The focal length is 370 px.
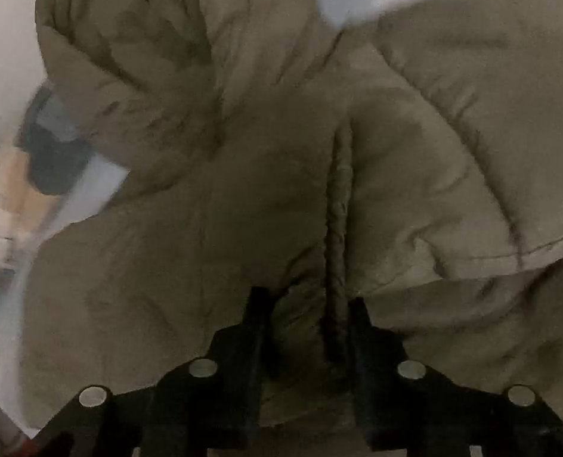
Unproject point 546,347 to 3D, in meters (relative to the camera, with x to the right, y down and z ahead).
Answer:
(0.107, 0.051, 0.116)

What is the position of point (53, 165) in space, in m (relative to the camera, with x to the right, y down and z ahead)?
(-0.363, -0.093, 0.497)

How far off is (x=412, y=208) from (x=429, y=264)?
2.4 cm

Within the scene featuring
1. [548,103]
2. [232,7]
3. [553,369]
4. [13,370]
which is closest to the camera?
[553,369]

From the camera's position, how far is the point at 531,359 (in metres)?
0.118

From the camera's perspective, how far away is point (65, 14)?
24.5 cm

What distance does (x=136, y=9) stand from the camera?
28.2 cm

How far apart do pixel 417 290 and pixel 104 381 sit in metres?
0.189

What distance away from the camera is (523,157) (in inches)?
5.40

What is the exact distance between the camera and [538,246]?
0.119m

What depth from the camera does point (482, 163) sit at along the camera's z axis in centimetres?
14.8

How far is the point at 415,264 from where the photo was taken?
13.4 cm

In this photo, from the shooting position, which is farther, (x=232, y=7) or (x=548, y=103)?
(x=232, y=7)

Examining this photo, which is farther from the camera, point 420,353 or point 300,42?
point 300,42

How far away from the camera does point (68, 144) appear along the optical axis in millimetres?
487

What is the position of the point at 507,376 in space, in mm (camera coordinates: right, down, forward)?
(91, 63, 121)

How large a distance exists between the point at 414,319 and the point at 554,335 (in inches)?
2.48

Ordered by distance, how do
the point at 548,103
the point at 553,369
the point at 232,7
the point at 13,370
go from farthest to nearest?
the point at 13,370 > the point at 232,7 > the point at 548,103 > the point at 553,369

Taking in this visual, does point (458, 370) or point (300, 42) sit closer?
point (458, 370)

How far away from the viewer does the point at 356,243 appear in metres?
0.142

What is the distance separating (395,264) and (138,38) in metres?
0.305

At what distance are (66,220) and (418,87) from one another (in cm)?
58.6

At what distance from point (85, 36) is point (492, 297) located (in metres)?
0.357
